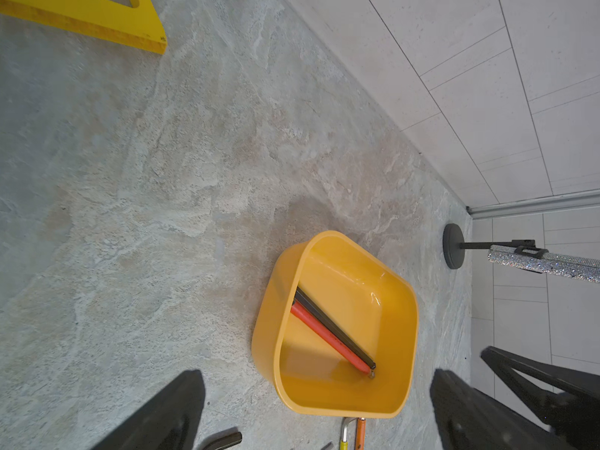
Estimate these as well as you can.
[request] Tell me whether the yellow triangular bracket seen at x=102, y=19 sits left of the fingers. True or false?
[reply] True
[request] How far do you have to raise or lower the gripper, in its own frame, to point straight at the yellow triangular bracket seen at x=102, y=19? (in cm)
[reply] up: 13.8
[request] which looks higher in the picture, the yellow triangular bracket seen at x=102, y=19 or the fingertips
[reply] The yellow triangular bracket seen at x=102, y=19
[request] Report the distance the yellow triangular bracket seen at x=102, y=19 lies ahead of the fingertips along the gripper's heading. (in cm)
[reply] 16.7
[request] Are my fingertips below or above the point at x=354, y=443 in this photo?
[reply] Above
